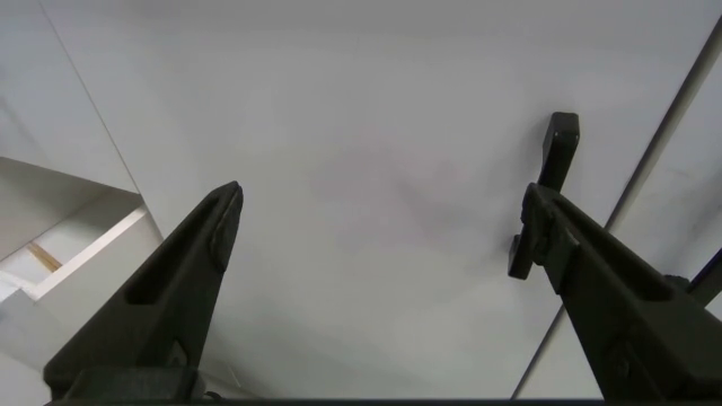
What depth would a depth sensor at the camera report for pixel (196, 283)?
Approximately 8.8 centimeters.

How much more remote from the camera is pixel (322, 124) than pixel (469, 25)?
By about 6.7 centimeters.

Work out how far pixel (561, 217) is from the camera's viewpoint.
It's about 10.4 centimeters away.

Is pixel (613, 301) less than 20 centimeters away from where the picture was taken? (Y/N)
Y

